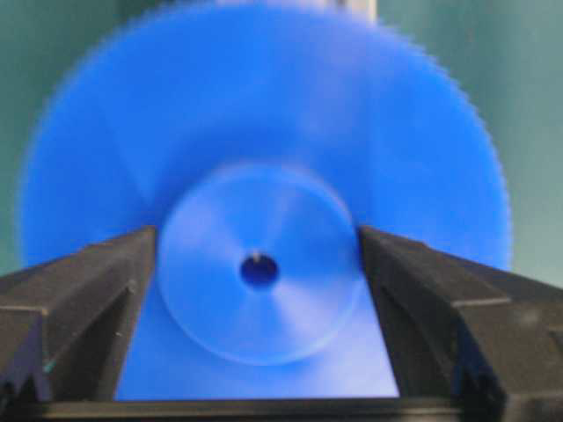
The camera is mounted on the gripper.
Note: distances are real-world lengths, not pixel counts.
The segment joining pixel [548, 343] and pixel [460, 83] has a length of 18.0 centimetres.
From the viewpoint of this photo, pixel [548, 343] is 8.9 centimetres away.
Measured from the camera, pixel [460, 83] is 24.6 centimetres away.
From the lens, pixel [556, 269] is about 27.1 centimetres away.
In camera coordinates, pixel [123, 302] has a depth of 14.0 centimetres.
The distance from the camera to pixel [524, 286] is 10.4 centimetres.
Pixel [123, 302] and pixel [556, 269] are 21.9 centimetres apart.
